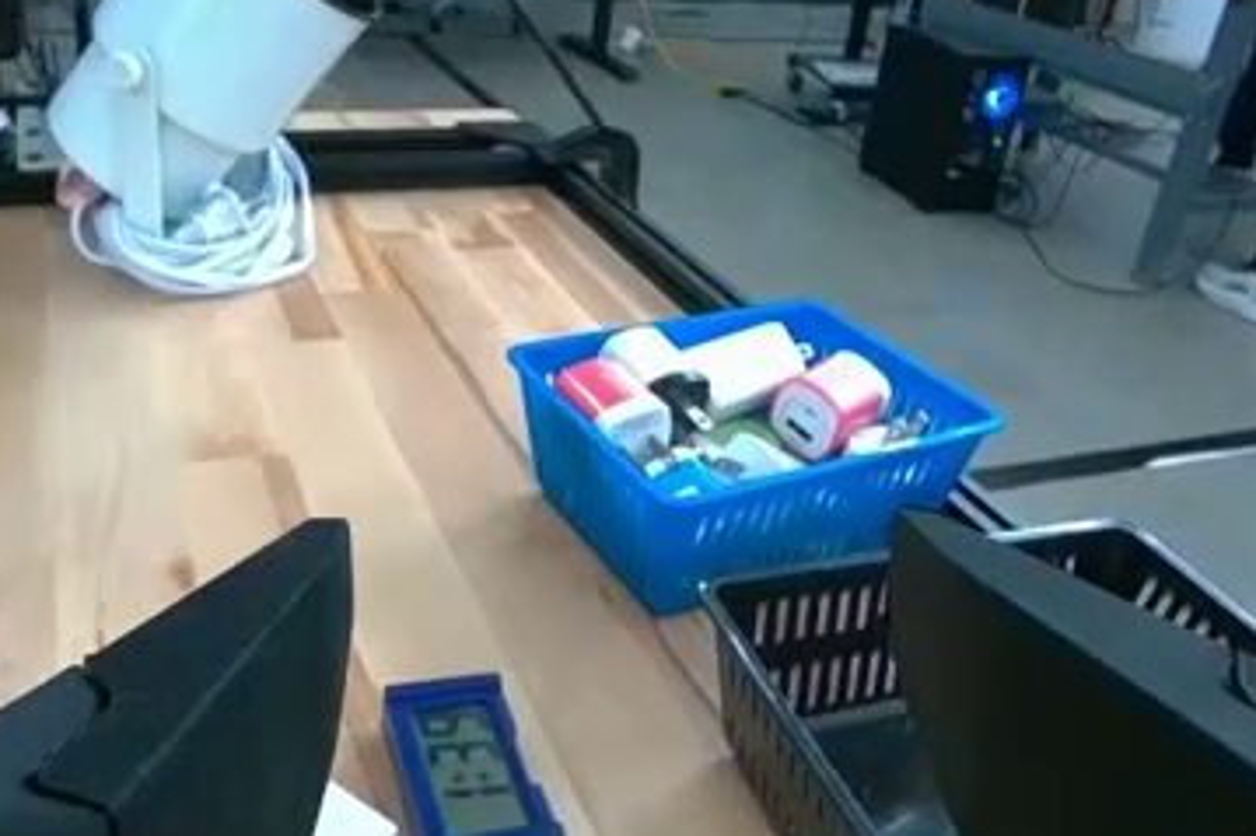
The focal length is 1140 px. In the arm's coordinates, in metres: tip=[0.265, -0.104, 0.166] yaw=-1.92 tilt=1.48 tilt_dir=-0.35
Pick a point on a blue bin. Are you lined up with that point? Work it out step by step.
Blue bin: at (802, 515)
Spot straight below the gripper: below the picture
Gap right in the picture ≈ 0.085 m
Gap up in the picture ≈ 0.235 m
Picture right, in the arm's axes = (cos(yaw), sin(yaw)) = (cos(-1.92), sin(-1.92)) = (-0.342, -0.940)
Picture up, in the arm's axes = (-sin(yaw), cos(yaw)) = (0.940, -0.342)
Move = gap right * picture right + gap up * picture up = 0.085 * (-0.342, -0.940) + 0.235 * (0.940, -0.342) = (0.192, -0.160) m
Goal = tip + move = (0.265, -0.104) + (0.192, -0.160) = (0.457, -0.264) m
Length of the move = sqrt(0.192^2 + (-0.160)^2) = 0.250 m
Lined up (within 0.02 m)? 0.250 >= 0.02, so no
